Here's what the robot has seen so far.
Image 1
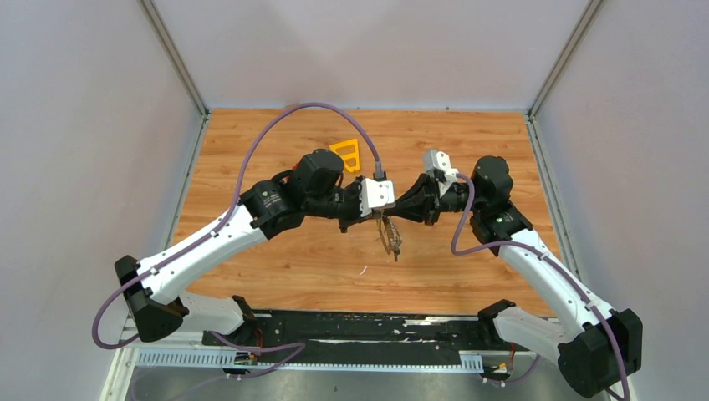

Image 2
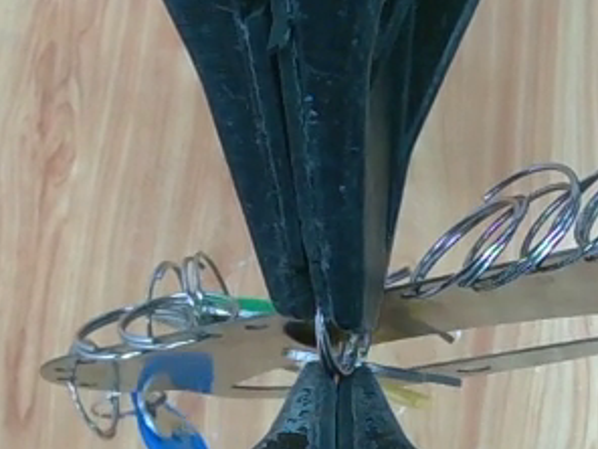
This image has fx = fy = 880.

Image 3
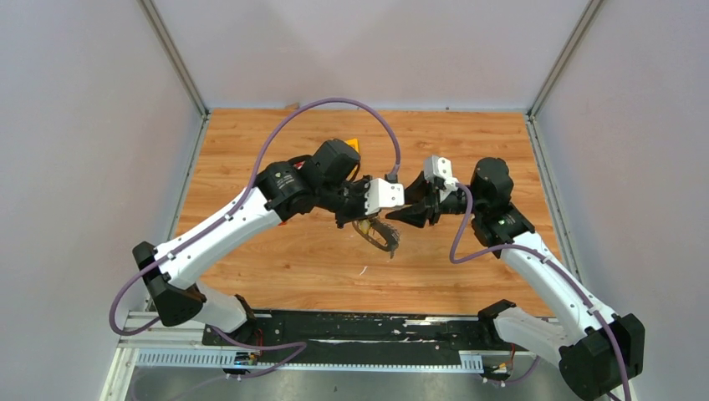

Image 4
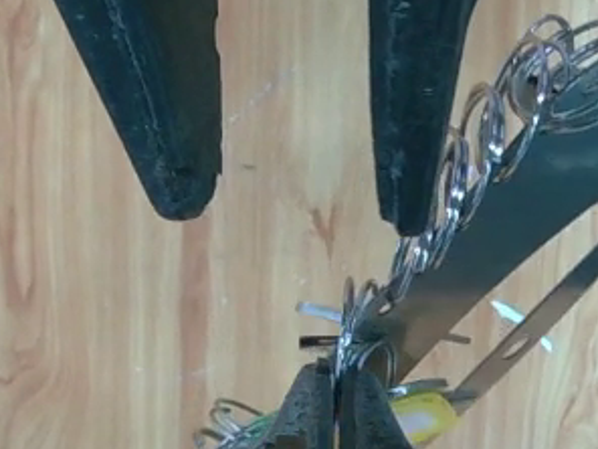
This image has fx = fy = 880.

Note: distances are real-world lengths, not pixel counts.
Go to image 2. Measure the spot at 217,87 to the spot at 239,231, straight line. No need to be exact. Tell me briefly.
They're about 343 mm apart.
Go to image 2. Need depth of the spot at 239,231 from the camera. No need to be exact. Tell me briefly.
449 mm or so.
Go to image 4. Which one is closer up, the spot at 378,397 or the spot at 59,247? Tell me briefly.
The spot at 378,397 is in front.
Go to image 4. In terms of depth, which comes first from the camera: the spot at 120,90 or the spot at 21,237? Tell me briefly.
Pretty sure it's the spot at 120,90.
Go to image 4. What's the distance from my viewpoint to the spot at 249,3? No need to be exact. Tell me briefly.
The depth is 418 mm.
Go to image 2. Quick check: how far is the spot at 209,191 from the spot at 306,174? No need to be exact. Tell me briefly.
Around 352 mm.
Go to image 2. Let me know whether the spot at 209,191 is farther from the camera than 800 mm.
No
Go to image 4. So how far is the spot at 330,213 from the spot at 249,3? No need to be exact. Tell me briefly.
Looks like 106 mm.
